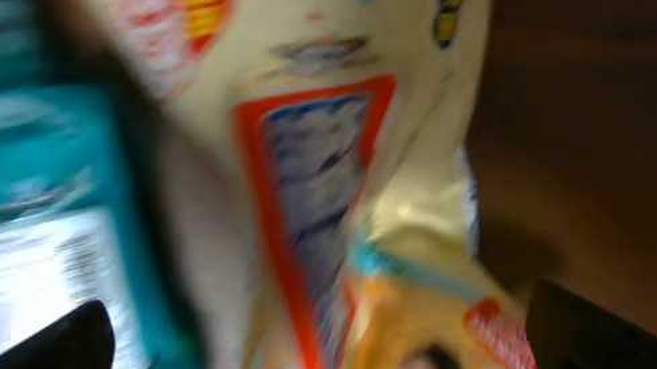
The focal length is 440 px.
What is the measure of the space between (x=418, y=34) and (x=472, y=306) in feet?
0.29

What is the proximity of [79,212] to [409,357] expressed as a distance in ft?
0.36

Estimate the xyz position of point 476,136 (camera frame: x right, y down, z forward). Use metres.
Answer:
(0.058, -0.019, 0.175)

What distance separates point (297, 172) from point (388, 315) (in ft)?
0.22

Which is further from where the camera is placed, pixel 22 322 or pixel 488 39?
pixel 488 39

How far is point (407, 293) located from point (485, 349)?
0.03 meters

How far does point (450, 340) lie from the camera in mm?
140

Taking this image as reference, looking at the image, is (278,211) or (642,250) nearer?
(278,211)

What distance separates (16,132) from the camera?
122 mm

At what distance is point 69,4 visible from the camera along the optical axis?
0.15 metres

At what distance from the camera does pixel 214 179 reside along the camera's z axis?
0.538 feet

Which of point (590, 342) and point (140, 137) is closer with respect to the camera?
point (590, 342)

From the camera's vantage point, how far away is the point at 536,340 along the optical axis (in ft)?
0.32

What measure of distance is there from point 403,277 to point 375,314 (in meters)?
0.02

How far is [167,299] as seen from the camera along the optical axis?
15.2 cm

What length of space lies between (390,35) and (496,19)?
0.287 ft

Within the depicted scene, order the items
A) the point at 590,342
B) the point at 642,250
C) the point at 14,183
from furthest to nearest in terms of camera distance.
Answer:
the point at 642,250, the point at 14,183, the point at 590,342

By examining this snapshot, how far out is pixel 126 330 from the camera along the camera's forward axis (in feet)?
0.44

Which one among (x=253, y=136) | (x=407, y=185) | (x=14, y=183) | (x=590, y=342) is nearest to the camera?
(x=590, y=342)

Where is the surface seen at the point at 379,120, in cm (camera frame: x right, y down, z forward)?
(1.3, -1.7, 11.3)

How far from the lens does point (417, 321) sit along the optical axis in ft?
0.47

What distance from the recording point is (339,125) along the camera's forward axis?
0.11 meters

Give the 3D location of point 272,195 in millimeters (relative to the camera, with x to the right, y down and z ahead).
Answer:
(-14, 3, 106)
